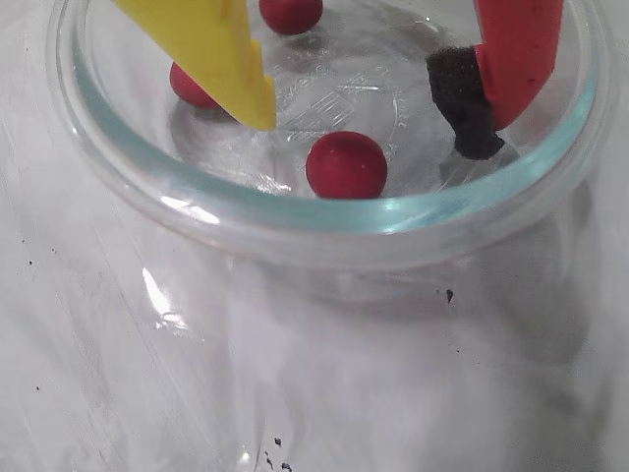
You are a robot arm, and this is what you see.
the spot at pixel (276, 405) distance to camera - 10.4 centimeters
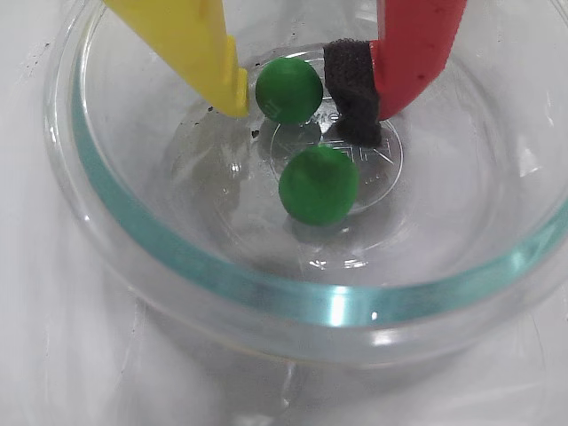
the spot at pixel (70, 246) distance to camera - 11.0 centimeters
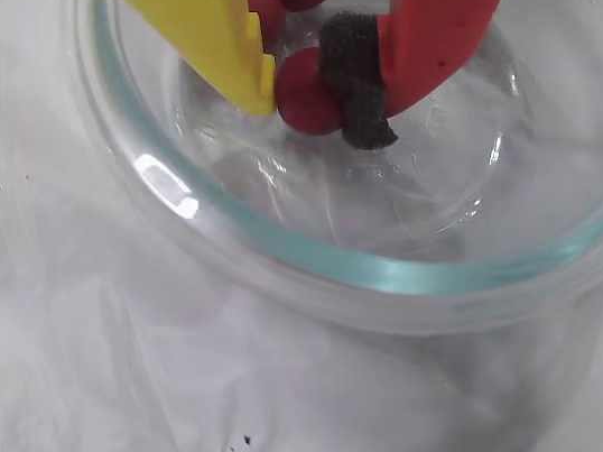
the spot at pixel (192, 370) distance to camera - 10.9 centimeters
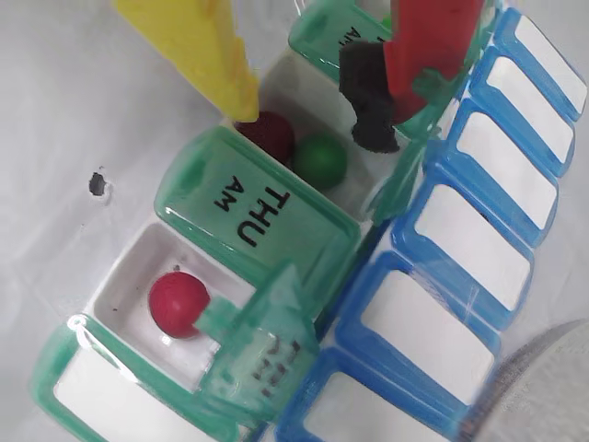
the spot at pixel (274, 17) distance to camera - 17.6 centimeters
